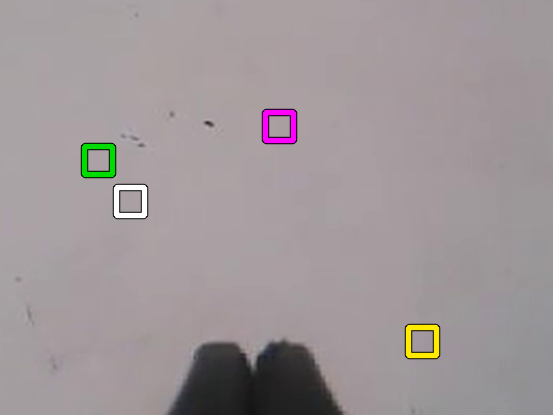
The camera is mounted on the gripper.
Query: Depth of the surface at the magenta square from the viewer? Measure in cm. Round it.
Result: Around 31 cm
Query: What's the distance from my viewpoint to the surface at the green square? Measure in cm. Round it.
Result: Around 30 cm
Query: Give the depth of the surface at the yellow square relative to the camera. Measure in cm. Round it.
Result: Around 26 cm
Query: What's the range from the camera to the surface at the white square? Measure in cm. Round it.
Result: Around 29 cm
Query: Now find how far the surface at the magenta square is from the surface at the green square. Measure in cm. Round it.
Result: Around 5 cm
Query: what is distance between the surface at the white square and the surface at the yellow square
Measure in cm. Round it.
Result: Around 9 cm
